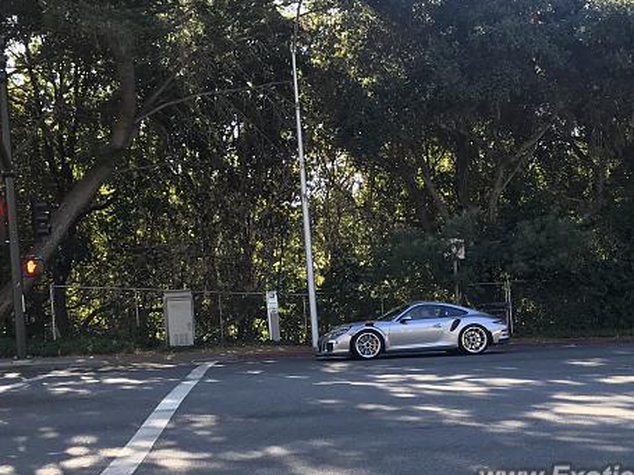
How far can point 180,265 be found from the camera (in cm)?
2678

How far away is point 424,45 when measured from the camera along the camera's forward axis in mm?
23791

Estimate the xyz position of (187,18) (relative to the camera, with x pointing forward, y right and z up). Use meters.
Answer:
(22.28, -3.43, 5.80)

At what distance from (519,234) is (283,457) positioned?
17869 mm

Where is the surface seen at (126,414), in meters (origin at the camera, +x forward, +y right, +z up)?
(10.73, -2.40, -2.23)

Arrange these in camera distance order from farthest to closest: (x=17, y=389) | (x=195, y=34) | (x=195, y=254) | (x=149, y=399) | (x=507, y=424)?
(x=195, y=254), (x=195, y=34), (x=17, y=389), (x=149, y=399), (x=507, y=424)

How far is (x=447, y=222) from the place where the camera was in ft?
78.8

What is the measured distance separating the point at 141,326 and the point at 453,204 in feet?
36.3

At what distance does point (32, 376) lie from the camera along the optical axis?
1716cm

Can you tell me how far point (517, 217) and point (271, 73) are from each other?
901 centimetres

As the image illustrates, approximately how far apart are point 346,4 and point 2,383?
45.7 feet

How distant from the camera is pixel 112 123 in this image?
26.2 m

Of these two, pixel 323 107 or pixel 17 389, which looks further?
pixel 323 107

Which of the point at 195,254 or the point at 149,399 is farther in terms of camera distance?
the point at 195,254

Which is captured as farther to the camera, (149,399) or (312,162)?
(312,162)

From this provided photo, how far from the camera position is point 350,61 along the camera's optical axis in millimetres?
24535

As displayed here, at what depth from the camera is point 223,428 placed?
9387 millimetres

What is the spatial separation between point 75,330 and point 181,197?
536cm

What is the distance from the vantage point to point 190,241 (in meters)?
27.2

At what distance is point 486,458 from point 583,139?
2189 cm

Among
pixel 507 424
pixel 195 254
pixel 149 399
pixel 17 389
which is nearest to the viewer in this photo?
pixel 507 424

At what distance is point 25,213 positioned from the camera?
2712cm

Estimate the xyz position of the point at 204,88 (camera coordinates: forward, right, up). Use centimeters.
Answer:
(2492, -334, 443)
